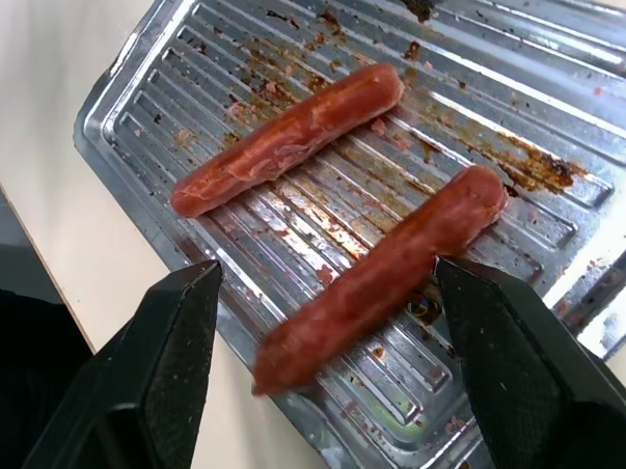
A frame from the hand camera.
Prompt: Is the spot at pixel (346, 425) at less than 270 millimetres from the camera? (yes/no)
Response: Yes

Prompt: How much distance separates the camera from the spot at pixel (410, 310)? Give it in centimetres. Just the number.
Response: 11.8

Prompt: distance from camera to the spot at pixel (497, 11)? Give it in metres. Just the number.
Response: 0.128

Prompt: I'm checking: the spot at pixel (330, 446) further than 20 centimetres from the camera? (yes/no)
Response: No

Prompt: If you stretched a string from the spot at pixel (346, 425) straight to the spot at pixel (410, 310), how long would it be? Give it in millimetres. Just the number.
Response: 38

